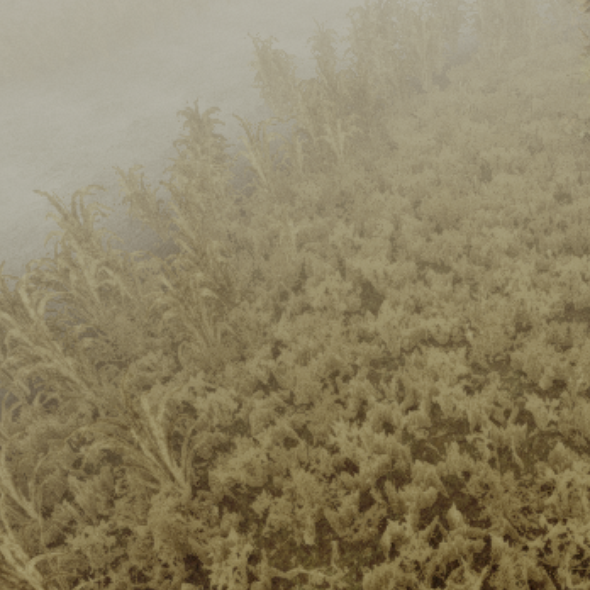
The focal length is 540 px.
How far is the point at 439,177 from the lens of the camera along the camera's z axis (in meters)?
9.09

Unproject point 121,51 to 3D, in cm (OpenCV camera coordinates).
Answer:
(-644, -928, 2108)

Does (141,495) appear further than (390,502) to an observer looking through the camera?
Yes

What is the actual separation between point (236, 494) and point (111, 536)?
1.21 metres

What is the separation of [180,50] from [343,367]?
55.5 ft

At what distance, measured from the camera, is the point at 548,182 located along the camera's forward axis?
821cm

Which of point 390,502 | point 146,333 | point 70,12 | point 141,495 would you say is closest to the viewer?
point 390,502

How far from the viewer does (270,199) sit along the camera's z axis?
9.69 metres

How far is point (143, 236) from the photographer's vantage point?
34.7 feet

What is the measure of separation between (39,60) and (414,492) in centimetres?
2319

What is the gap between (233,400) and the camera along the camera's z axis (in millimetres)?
6432

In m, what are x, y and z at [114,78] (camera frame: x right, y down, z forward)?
(-5.88, -7.27, 18.65)

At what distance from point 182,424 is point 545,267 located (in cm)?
523

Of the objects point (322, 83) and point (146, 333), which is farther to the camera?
point (322, 83)

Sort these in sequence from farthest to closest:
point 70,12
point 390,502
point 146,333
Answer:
point 70,12 > point 146,333 > point 390,502

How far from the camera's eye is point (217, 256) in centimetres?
712

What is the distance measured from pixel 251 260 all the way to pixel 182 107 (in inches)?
324

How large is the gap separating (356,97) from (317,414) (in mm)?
6845

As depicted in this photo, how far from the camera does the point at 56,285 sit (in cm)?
813

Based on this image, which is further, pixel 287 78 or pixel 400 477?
pixel 287 78

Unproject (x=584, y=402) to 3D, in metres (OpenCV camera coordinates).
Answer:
(2.86, 1.06, 5.09)

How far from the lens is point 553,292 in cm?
649

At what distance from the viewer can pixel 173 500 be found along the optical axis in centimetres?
557
